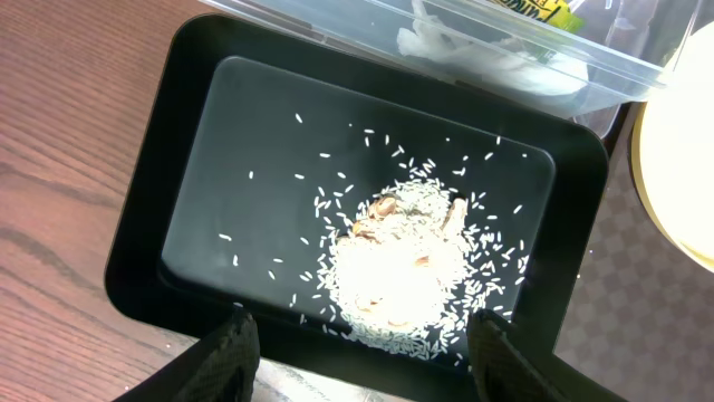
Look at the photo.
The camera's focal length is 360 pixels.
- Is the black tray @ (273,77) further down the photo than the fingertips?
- No.
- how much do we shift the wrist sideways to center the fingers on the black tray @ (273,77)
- Something like 6 cm to the left.
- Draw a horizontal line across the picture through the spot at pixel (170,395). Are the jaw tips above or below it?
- In the picture, the jaw tips are above the spot at pixel (170,395).
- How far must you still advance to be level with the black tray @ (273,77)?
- About 19 cm along the axis.
